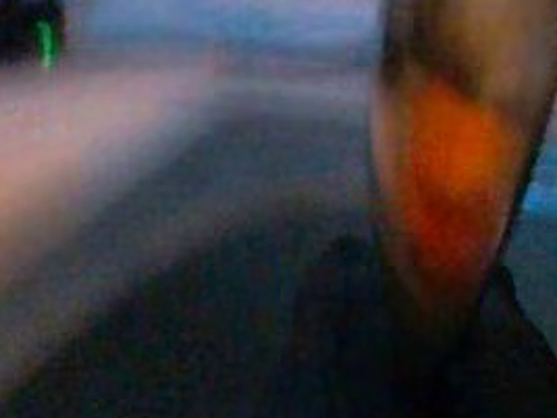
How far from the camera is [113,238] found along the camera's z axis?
27.7 cm

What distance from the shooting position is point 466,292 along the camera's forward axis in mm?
70

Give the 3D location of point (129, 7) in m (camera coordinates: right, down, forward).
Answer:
(-0.078, -0.107, 0.445)

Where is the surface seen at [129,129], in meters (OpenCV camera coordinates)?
(-0.060, -0.033, 0.346)

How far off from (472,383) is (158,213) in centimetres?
23.1

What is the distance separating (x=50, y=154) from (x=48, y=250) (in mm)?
70

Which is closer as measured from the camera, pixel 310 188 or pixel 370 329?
pixel 370 329

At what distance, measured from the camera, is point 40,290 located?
0.255 m

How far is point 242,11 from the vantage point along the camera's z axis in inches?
16.46

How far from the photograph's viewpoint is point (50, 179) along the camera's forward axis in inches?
12.28

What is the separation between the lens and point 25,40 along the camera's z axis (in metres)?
0.438

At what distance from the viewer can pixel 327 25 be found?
39.8 cm

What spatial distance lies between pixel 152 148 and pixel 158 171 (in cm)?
1.9

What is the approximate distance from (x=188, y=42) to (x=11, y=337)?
0.218 metres

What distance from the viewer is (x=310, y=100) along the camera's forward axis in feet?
1.162

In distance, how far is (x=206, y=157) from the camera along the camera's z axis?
12.74 inches

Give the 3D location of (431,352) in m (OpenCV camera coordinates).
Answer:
(0.014, 0.013, 0.071)
